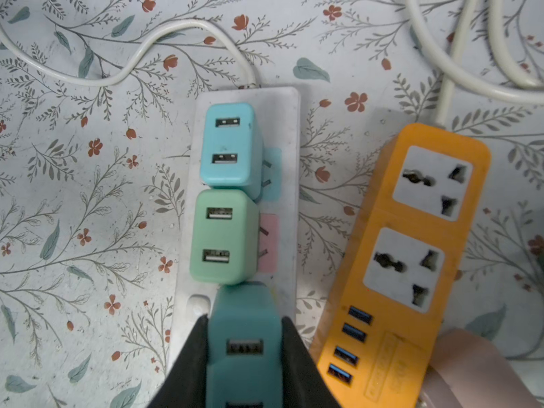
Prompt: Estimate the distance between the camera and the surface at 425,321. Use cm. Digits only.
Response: 13.2

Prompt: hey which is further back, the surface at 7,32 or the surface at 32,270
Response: surface at 7,32

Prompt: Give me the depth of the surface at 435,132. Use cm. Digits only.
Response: 14.7

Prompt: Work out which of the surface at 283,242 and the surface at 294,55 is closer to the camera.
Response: surface at 283,242

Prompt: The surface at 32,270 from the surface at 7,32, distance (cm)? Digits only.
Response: 27.2

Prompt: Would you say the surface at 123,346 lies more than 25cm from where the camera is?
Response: No

